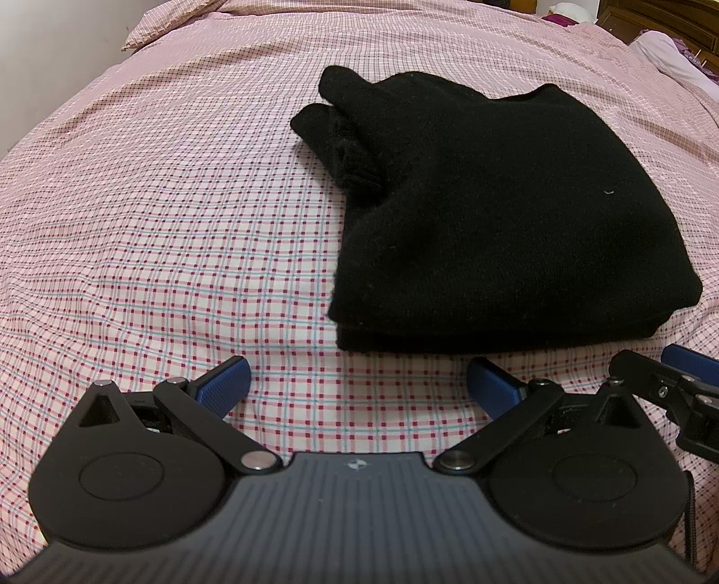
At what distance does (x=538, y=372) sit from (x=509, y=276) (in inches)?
2.63

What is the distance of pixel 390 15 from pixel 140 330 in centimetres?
90.6

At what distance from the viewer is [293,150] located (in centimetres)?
23.0

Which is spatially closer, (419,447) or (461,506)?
(461,506)

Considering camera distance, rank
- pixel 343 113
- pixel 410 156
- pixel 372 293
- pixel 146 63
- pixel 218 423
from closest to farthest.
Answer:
pixel 218 423, pixel 372 293, pixel 410 156, pixel 343 113, pixel 146 63

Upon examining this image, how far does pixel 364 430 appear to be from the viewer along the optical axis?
132 mm

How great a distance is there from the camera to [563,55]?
557 millimetres

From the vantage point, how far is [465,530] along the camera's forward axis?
0.04 metres

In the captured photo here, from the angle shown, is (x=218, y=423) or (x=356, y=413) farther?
(x=356, y=413)

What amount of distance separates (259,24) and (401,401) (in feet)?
2.80

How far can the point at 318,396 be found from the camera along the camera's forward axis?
0.458ft

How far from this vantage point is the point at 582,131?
0.544 feet

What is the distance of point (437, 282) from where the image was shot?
114mm

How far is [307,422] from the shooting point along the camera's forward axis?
134 millimetres

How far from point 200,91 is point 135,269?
278 millimetres

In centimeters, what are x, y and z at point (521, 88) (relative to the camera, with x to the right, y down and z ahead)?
(21.0, -25.1, 34.5)

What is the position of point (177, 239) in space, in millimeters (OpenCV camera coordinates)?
(-109, -26, 182)

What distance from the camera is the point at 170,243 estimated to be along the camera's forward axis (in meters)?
0.18

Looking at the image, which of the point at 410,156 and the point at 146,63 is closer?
the point at 410,156

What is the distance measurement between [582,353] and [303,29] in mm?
681

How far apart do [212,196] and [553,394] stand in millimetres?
215

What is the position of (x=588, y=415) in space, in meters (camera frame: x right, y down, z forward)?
(0.062, 0.035, 0.070)

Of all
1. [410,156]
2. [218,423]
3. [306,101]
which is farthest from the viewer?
[306,101]
